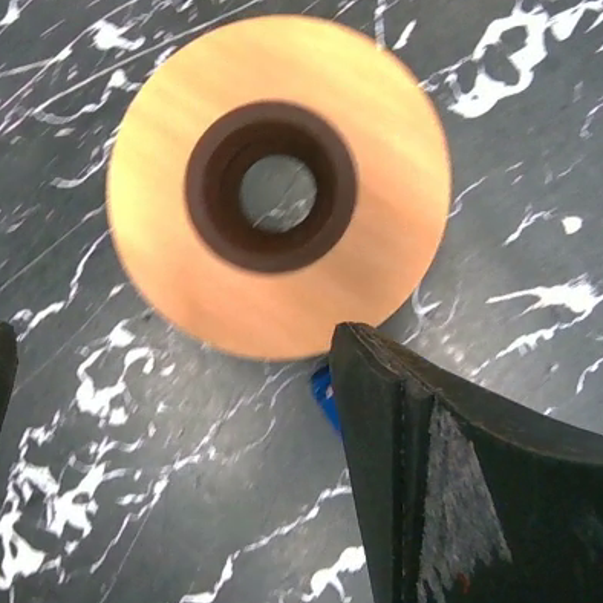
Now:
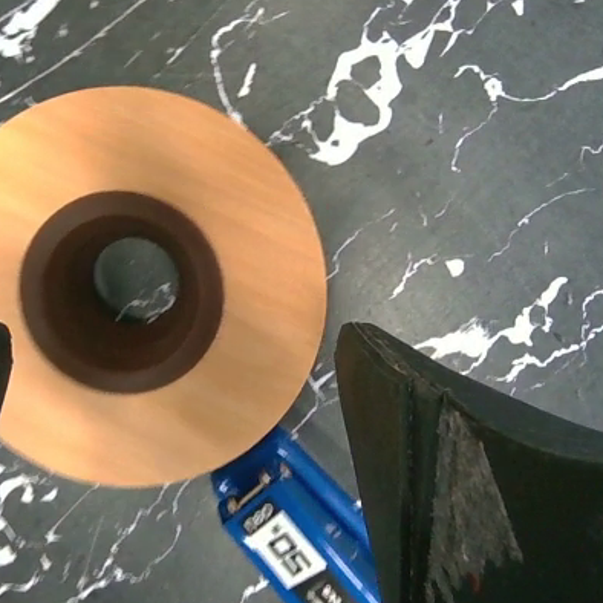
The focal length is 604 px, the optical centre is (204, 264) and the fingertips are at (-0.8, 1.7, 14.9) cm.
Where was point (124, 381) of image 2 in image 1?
[258, 262]
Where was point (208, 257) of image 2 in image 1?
[348, 166]
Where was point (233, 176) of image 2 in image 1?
[382, 102]
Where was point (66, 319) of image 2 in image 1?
[218, 207]
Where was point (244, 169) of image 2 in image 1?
[392, 97]
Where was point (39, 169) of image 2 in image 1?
[220, 75]
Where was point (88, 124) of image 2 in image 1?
[267, 43]
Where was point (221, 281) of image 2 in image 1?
[355, 188]
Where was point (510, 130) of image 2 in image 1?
out of view
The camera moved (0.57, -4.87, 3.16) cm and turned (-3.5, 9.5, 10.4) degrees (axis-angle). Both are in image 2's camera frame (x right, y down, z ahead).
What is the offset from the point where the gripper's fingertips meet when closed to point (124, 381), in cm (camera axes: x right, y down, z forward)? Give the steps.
Same point in image 1: (258, 262)
Lens distortion: small
With the camera's turn undone = (258, 262) rotated by (3.5, -9.5, -10.4) degrees = (154, 225)
Parallax in y = 225 - 381 = -156 px
Pixels from centre = 225 - 264 = -39 px
Depth = (focal length * move down - pixels from centre * move ahead) / parallax = (604 * (-4.87) - (-39) * 3.16) / (-156) = (-2941.48 - (-123.24)) / (-156) = -2818.24 / (-156) = 18.1 cm
Right of the camera = (x - centre x) * depth / focal length = (124 - 204) * 18.1 / 604 = -2.4 cm
Down from the camera = (y - centre y) * depth / focal length = (381 - 264) * 18.1 / 604 = 3.5 cm
Offset = (right, down, depth) - fingertips = (-2.4, 3.5, 18.1) - (-0.8, 1.7, 14.9) = (-1.6, 1.8, 3.2) cm
Between the fingers? no
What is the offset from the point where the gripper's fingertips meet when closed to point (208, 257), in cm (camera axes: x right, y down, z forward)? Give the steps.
Same point in image 1: (348, 166)
Lens distortion: small
With the camera's turn undone = (348, 166) rotated by (3.5, -9.5, -10.4) degrees = (224, 115)
Parallax in y = 115 - 257 = -142 px
Pixels from centre = 115 - 264 = -149 px
Depth = (focal length * move down - pixels from centre * move ahead) / parallax = (604 * (-4.87) - (-149) * 3.16) / (-142) = (-2941.48 - (-470.84)) / (-142) = -2470.64 / (-142) = 17.4 cm
Right of the camera = (x - centre x) * depth / focal length = (208 - 204) * 17.4 / 604 = 0.1 cm
Down from the camera = (y - centre y) * depth / focal length = (257 - 264) * 17.4 / 604 = -0.2 cm
Offset = (right, down, depth) - fingertips = (0.1, -0.2, 17.4) - (-0.8, 1.7, 14.9) = (0.9, -1.9, 2.5) cm
Between the fingers? no
